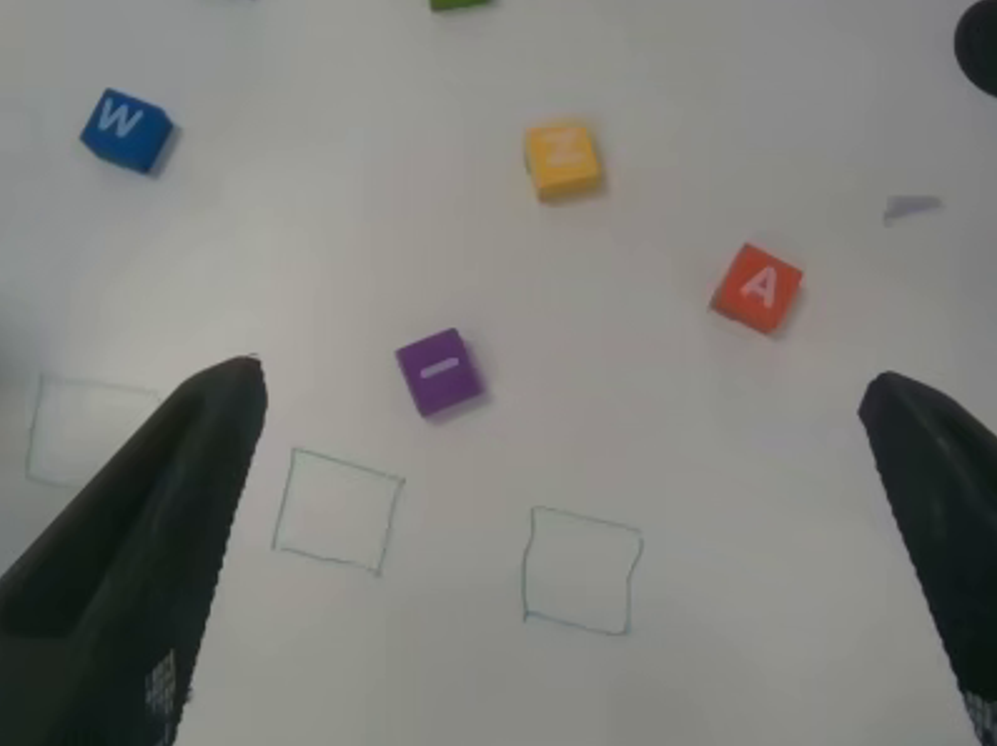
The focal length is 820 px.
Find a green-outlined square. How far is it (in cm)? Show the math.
Position in the image: (341, 494)
Opposite edges: (285, 498), (392, 525)
Size in pixels = √((392 − 285)² + (525 − 498)²) = 110 px
Physical size ≈ 5.0 cm
Depth = focal length × physical size ÷ size in pixels = 820 × 5.0 ÷ 110 = 37.3 cm
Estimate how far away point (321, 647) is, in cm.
35.4
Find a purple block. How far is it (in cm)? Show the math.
Position in the image: (437, 364)
Opposite edges: (426, 337), (453, 405)
Size in pixels = √((453 − 426)² + (405 − 337)²) = 73 px
Physical size ≈ 3.2 cm
Depth = focal length × physical size ÷ size in pixels = 820 × 3.2 ÷ 73 = 35.9 cm
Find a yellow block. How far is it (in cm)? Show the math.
Position in the image: (564, 166)
Opposite edges: (555, 126), (570, 194)
Size in pixels = √((570 − 555)² + (194 − 126)²) = 70 px
Physical size ≈ 3.3 cm
Depth = focal length × physical size ÷ size in pixels = 820 × 3.3 ÷ 70 = 38.7 cm
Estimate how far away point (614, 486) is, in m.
0.366
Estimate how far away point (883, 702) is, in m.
0.350
